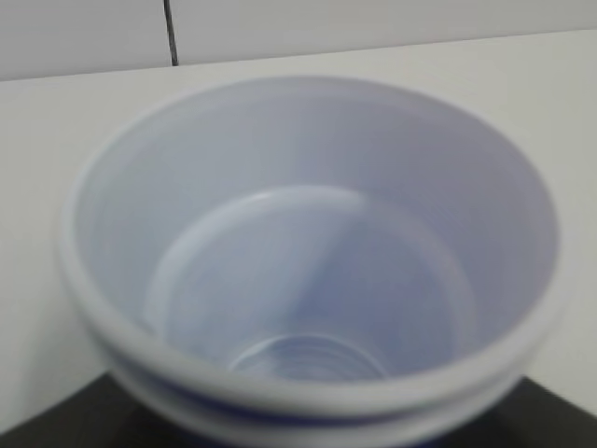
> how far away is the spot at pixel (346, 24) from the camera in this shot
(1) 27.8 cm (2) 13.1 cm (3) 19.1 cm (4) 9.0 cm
1
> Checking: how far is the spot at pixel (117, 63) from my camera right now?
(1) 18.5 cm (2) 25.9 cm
2
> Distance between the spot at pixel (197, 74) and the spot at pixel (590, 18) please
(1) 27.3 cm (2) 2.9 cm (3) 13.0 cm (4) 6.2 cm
1
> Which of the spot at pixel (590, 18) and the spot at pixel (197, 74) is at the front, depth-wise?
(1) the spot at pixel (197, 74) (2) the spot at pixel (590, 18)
1
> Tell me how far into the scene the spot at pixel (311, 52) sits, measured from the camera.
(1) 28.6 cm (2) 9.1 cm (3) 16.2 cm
1
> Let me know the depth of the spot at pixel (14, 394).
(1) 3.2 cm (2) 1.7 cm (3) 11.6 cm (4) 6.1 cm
3
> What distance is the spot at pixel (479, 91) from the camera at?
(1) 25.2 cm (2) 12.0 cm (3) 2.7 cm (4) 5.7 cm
1
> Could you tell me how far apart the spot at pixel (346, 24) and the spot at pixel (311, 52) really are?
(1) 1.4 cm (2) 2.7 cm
2
